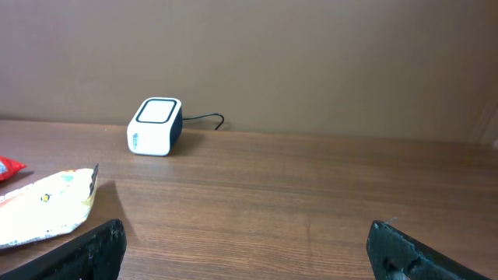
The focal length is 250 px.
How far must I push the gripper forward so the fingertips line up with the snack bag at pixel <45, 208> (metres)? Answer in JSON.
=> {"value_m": 0.172}
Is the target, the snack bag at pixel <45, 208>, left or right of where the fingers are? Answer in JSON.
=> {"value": "left"}
